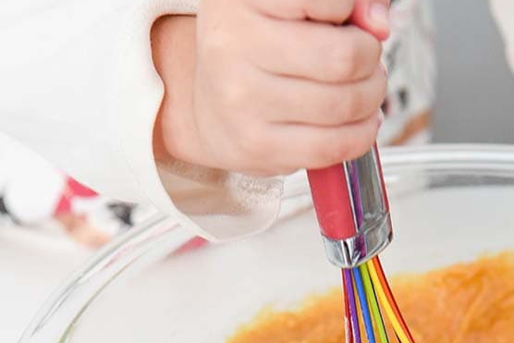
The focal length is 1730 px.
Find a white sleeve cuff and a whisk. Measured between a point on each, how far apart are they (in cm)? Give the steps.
White sleeve cuff: pixel (179, 178), depth: about 50.5 cm
Whisk: pixel (383, 325), depth: about 48.6 cm
Offset in the image plane: about 7.3 cm
Depth offset = 50.5 - 48.6 = 1.9 cm
Distance = sqrt(offset in the image plane^2 + depth offset^2) = sqrt(7.3^2 + 1.9^2) = 7.5 cm
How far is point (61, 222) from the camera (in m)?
0.729
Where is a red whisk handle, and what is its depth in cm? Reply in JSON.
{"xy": [361, 175], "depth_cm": 44.7}
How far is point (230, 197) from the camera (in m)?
0.510
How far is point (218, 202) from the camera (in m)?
0.510
